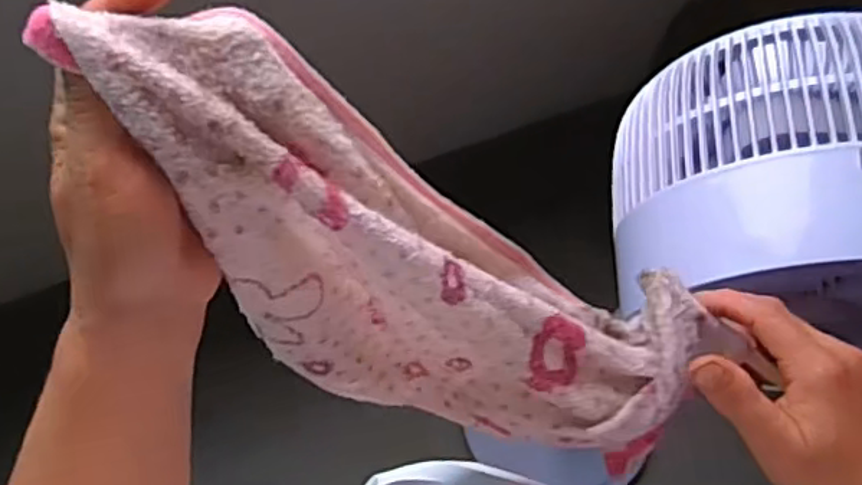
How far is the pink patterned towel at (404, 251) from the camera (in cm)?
39.0
